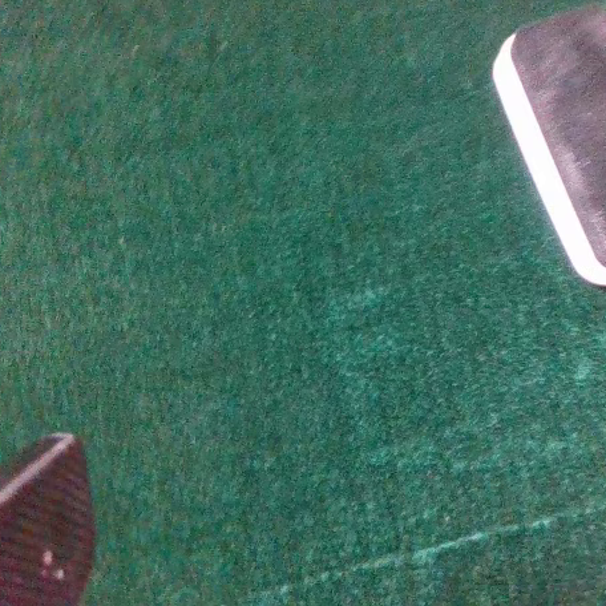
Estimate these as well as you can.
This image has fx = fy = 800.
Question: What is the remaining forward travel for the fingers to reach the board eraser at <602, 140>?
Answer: 260 mm

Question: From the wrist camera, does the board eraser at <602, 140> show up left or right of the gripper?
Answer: right

